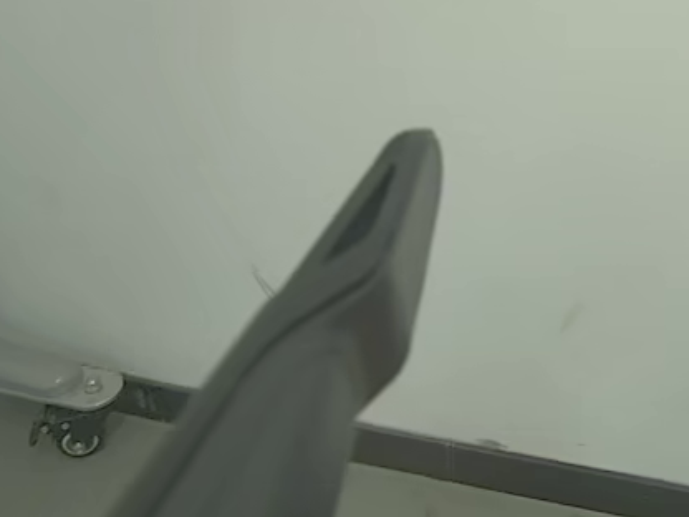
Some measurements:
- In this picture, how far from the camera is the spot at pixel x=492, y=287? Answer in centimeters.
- 65.1cm.
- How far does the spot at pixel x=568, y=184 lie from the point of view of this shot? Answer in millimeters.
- 568mm.
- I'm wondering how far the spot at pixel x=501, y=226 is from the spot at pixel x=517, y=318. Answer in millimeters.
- 86mm.
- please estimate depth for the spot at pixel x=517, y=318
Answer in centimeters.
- 65.8cm.
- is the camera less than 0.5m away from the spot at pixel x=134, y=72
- No.
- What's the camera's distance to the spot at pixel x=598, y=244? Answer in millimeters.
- 585mm.
